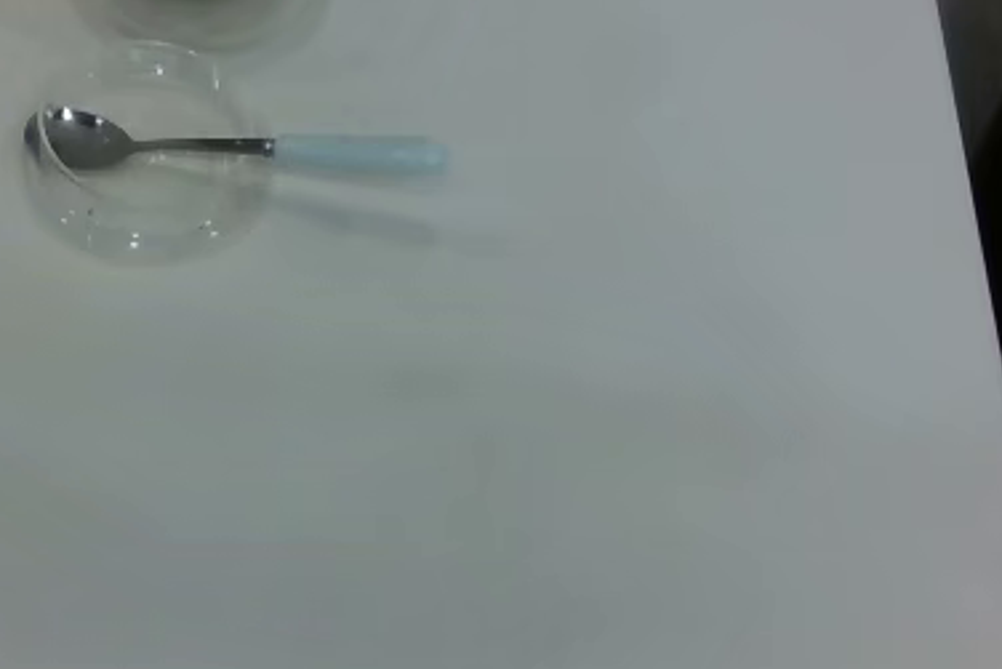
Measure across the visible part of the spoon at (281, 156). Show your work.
Physical size ≈ 14.7 cm
Edges: (24, 135), (439, 170)
Size in the image = √((439 - 24)² + (170 - 135)²) = 416 px
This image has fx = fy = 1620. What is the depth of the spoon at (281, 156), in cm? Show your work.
Depth = focal length × physical size / size in the image = 1620 × 14.7 / 416 = 57.2 cm
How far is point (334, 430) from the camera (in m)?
0.525
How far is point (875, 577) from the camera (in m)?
0.519
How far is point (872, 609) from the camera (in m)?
0.513
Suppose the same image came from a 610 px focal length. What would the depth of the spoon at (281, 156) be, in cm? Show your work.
Depth = focal length × physical size / size in the image = 610 × 14.7 / 416 = 21.6 cm
